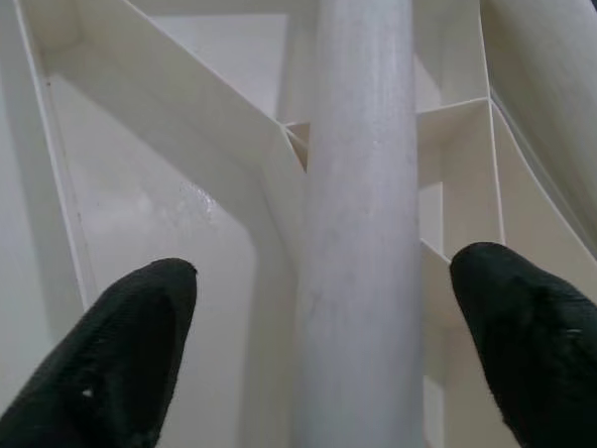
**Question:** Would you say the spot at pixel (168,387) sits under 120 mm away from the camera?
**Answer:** yes

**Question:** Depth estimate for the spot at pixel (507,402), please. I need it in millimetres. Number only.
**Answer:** 77

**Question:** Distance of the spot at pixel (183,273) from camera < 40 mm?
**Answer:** no

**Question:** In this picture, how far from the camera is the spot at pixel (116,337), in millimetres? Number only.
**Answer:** 67

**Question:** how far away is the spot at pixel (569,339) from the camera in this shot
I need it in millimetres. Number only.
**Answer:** 63

